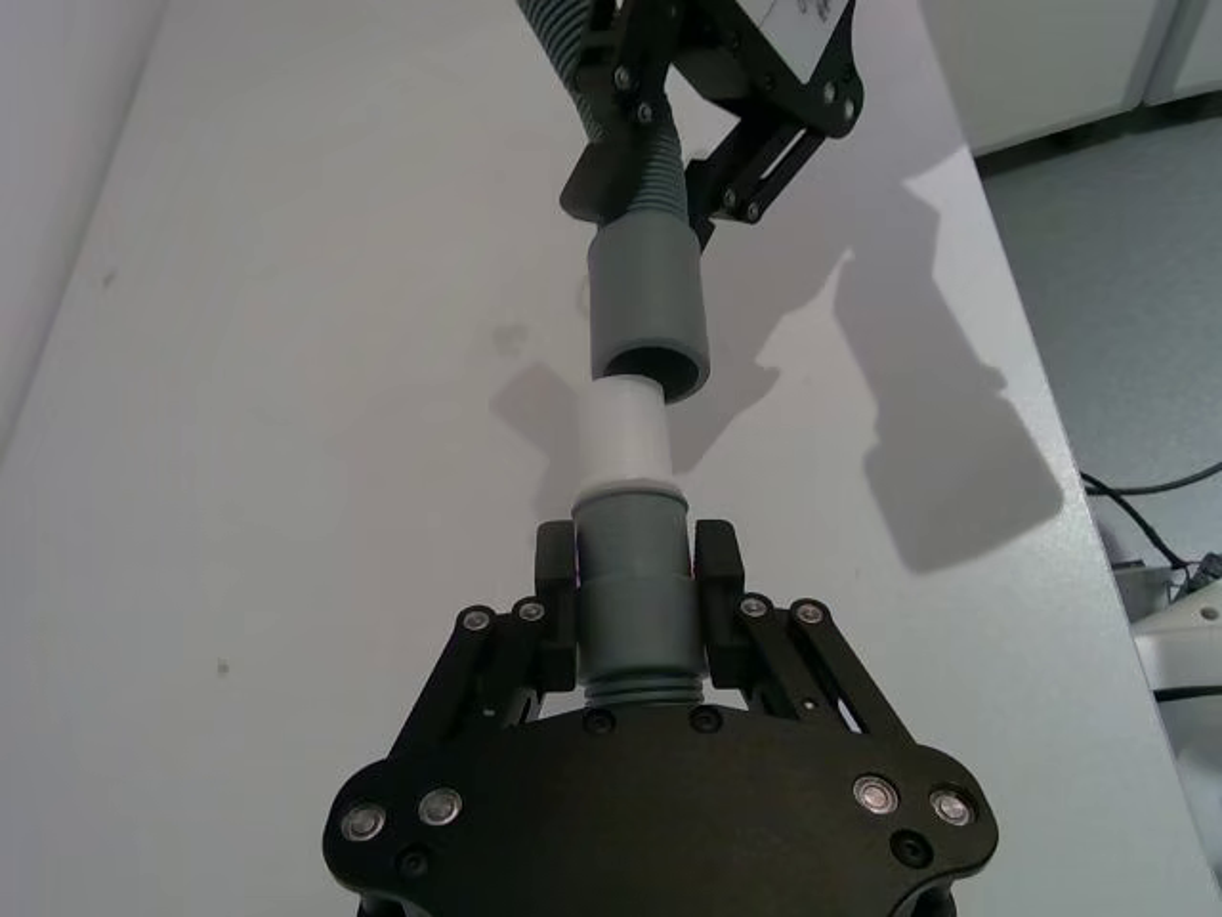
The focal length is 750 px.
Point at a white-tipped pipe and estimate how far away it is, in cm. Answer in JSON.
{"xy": [621, 411], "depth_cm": 17.7}
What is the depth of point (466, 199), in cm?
39.2
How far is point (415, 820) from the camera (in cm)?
10.7
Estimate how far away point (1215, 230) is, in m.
1.279
